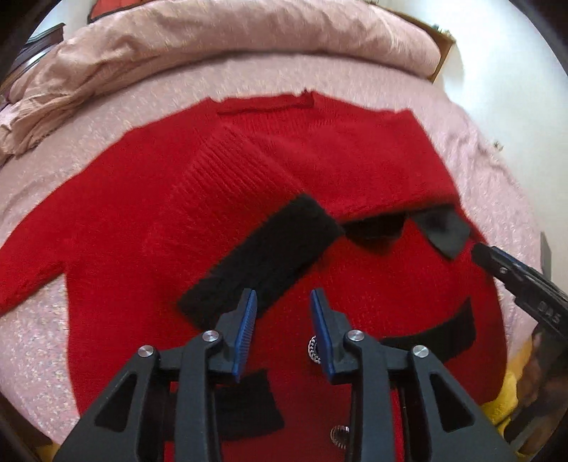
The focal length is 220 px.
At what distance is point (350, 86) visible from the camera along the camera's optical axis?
0.318m

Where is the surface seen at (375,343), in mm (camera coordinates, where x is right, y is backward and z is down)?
(34, -71, 40)

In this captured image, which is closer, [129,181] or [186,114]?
[129,181]

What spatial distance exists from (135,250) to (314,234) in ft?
0.454

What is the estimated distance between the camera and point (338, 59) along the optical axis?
0.389 metres

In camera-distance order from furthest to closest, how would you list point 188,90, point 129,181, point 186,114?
point 188,90 > point 186,114 > point 129,181

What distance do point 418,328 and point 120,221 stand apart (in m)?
0.267

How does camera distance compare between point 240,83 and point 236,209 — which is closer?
point 236,209

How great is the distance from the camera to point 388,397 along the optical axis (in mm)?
46

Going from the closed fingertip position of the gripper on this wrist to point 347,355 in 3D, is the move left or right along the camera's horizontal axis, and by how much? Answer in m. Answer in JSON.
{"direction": "right", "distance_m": 0.024}

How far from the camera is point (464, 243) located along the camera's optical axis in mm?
172

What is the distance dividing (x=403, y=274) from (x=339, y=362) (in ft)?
0.398

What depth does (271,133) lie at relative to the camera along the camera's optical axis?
0.725ft

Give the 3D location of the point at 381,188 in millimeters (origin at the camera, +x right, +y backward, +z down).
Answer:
(84, -173, -44)

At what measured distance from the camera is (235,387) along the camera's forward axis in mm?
113

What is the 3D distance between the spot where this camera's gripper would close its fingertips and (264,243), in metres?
0.034

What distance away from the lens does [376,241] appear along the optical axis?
17.1 cm

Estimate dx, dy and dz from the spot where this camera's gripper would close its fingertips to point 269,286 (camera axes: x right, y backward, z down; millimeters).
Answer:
(-9, -5, -5)

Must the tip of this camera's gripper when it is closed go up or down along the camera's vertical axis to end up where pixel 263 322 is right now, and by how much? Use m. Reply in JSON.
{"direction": "down", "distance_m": 0.020}

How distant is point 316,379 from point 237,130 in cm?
18.9

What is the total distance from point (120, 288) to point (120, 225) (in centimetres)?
5.6

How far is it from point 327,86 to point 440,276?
1.099 ft

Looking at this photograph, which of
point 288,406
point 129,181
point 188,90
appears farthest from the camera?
point 188,90

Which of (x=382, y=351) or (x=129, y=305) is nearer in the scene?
(x=382, y=351)

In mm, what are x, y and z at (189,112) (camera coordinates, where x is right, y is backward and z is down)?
(-123, -227, -161)

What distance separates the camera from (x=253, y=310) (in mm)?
108

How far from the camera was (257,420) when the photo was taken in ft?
0.338
